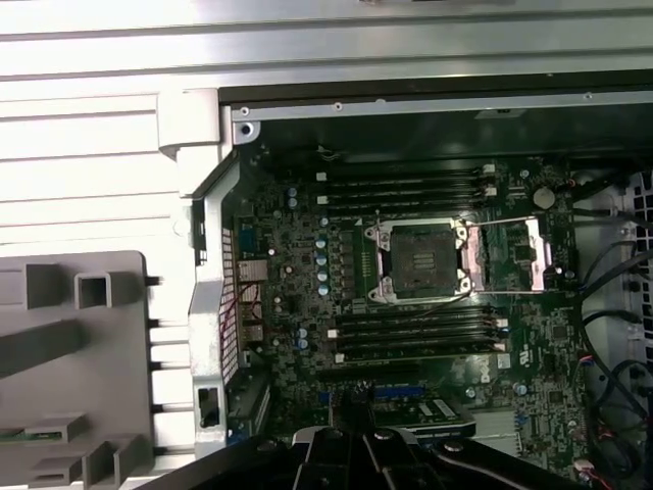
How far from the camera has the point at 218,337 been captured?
8.24 inches

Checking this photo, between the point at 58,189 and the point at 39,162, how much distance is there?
0.104ft

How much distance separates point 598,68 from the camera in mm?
382

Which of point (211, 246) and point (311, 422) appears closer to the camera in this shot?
point (211, 246)

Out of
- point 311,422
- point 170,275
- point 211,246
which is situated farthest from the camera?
point 170,275

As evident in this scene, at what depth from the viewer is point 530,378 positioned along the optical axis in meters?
0.364

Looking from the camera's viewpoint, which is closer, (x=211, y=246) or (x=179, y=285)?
(x=211, y=246)

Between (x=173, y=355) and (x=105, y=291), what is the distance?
85 millimetres

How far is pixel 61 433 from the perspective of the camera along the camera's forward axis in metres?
0.347

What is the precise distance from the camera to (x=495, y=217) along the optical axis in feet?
1.208

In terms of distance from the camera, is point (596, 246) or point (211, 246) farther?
point (596, 246)

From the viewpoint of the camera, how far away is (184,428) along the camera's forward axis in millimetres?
375

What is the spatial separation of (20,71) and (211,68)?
0.182 meters

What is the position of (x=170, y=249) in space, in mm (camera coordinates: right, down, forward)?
(-145, -1, 380)

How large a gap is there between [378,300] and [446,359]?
0.268 feet

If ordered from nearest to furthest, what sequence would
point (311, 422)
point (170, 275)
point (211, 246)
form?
point (211, 246), point (311, 422), point (170, 275)

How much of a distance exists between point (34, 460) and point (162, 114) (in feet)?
1.160

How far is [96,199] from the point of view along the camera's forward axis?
0.380 meters

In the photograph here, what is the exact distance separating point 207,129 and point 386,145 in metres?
0.148

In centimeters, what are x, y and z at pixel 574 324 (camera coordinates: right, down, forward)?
(22.9, 6.8, 36.8)

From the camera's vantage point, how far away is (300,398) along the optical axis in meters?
0.359

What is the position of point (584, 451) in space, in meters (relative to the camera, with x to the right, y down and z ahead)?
(0.236, 0.184, 0.365)

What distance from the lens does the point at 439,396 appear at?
34.5 centimetres
